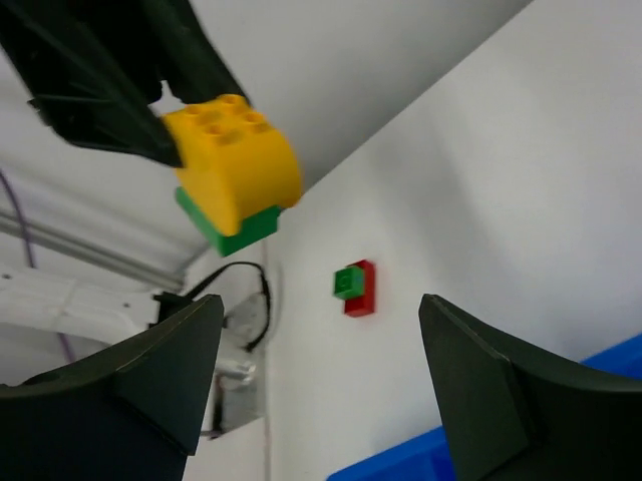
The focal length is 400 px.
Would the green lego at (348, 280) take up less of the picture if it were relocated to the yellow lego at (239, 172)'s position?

no

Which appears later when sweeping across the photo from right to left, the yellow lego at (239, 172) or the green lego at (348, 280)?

the yellow lego

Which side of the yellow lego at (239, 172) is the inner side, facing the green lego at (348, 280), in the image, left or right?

right

